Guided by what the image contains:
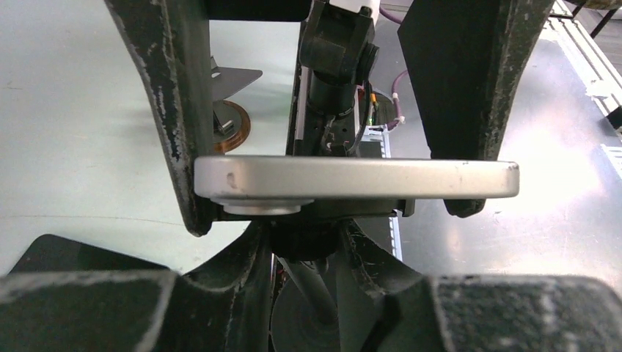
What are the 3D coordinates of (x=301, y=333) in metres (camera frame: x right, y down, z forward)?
(-0.011, 0.145, 0.290)

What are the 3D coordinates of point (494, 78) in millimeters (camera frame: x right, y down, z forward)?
(45, -24, 78)

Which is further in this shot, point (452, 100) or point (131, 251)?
point (131, 251)

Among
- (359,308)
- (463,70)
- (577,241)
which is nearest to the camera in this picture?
(359,308)

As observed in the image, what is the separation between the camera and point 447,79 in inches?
3.81

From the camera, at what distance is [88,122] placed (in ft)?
1.368

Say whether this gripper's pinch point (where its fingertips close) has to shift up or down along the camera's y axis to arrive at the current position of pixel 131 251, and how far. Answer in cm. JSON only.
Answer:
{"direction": "down", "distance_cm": 6.1}

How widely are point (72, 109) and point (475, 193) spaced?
1.707 feet

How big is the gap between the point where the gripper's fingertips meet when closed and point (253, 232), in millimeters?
42

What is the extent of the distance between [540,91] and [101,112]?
27.18 inches

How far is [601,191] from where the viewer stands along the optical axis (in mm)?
425

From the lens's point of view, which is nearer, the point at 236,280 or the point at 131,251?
the point at 236,280

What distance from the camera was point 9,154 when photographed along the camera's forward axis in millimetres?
380

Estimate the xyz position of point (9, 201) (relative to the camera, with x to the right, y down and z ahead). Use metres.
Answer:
(-0.337, 0.027, 0.347)

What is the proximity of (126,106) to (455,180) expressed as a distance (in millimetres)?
483

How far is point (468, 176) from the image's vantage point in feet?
0.209

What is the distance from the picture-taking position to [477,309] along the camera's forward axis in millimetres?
31

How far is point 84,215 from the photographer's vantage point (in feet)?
1.132

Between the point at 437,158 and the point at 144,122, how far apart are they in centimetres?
42.3

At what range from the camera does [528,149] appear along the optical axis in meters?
0.456

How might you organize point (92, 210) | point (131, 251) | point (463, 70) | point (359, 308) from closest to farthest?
point (359, 308)
point (463, 70)
point (131, 251)
point (92, 210)

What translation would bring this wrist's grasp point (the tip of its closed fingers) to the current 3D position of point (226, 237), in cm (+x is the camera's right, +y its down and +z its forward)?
(-9.3, 5.0, 19.7)

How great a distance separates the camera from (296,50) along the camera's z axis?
1.767 ft

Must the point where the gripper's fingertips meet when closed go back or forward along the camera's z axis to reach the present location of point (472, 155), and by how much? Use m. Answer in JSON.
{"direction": "back", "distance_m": 0.061}

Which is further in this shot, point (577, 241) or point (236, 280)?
point (577, 241)

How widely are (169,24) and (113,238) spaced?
343mm

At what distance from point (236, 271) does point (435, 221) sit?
1.124 feet
